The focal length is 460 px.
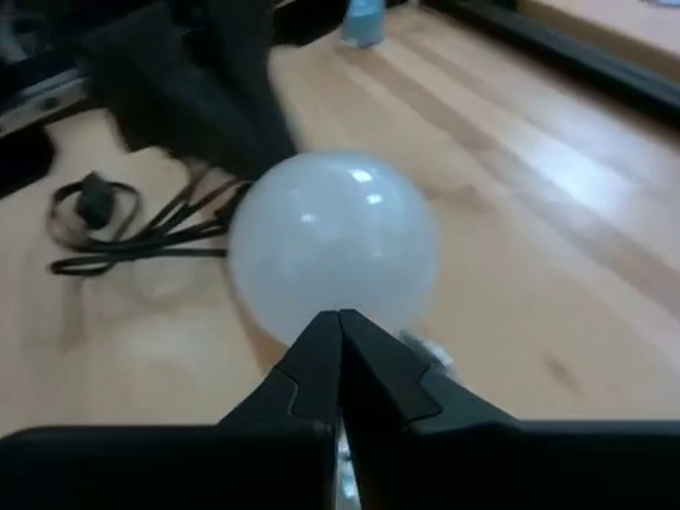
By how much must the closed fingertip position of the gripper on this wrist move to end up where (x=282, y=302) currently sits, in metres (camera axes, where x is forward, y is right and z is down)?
(0.018, -0.018, -0.004)

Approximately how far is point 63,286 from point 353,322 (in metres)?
0.285

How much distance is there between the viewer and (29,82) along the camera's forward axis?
146 millimetres

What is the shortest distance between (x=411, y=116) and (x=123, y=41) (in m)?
0.295

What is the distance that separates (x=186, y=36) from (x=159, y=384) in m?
0.183

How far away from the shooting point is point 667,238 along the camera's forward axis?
287 mm

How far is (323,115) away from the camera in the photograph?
41.2cm

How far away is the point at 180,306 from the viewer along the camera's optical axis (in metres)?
0.285

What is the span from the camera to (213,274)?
30.1cm

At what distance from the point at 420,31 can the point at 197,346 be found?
414 mm

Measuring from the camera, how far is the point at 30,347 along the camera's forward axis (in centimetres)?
27.3

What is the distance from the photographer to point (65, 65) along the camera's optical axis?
0.151 metres

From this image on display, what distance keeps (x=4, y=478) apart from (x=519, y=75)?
466 mm

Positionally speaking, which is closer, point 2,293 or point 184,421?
point 184,421

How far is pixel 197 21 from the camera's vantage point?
0.159 metres

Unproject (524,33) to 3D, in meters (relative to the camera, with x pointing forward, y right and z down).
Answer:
(0.439, 0.171, -0.206)

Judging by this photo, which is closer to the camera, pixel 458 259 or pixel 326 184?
pixel 326 184

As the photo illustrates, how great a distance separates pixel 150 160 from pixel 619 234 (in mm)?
359

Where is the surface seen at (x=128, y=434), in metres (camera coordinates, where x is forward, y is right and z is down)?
(0.034, -0.016, 0.014)

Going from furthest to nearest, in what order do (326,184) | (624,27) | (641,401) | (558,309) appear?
(624,27)
(558,309)
(641,401)
(326,184)

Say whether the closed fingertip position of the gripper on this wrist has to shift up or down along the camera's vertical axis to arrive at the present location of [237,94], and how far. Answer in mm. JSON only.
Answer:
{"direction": "up", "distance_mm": 73}

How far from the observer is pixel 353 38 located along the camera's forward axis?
0.488m

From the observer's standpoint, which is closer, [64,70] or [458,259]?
[64,70]

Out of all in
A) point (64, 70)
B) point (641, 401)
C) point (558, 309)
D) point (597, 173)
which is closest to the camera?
point (64, 70)

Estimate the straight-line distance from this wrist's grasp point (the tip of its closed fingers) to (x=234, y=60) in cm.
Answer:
10.2

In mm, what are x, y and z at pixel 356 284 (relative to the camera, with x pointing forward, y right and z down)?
(122, 4, 8)

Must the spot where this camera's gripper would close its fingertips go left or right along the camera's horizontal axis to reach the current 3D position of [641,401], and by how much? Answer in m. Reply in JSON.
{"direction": "right", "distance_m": 0.139}
